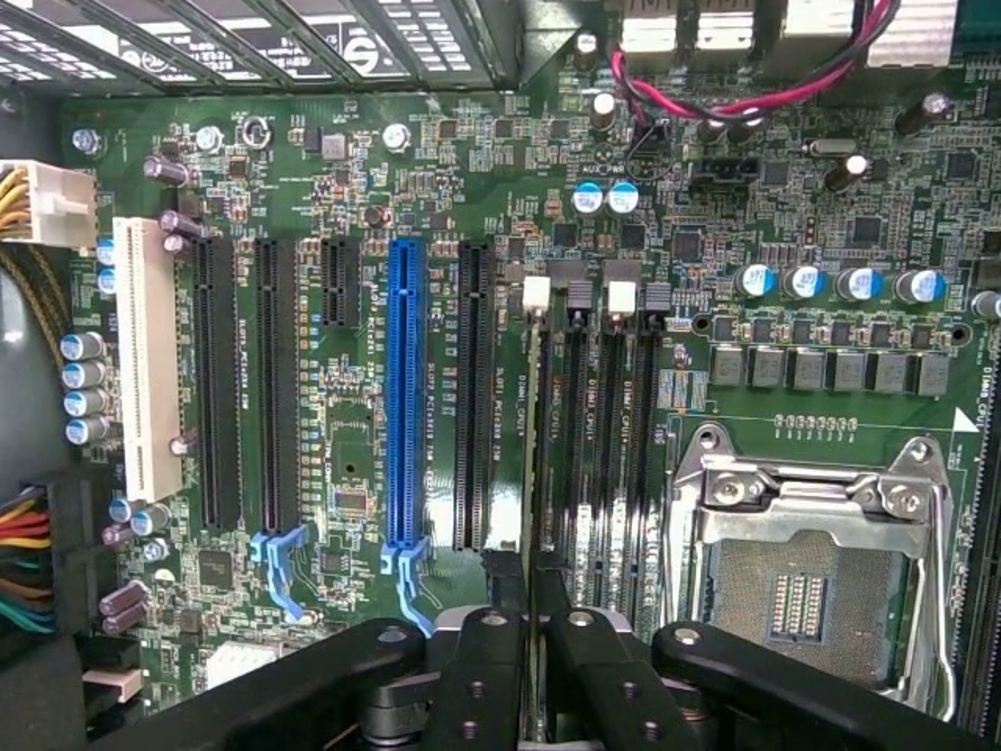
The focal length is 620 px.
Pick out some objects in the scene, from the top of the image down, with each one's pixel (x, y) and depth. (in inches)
- white expansion slot: [60, 204]; 7.0 in
- black expansion slot: [340, 257]; 7.0 in
- black expansion slot: [476, 262]; 6.8 in
- black expansion slot: [276, 265]; 7.1 in
- white expansion slot: [144, 271]; 7.1 in
- black expansion slot: [579, 304]; 6.2 in
- black expansion slot: [215, 312]; 7.4 in
- black memory slot: [649, 338]; 6.8 in
- black memory slot: [612, 341]; 6.9 in
- green computer motherboard: [745, 388]; 6.8 in
- black memory slot: [541, 492]; 7.3 in
- blue expansion slot: [405, 545]; 7.3 in
- white power connector: [230, 661]; 7.9 in

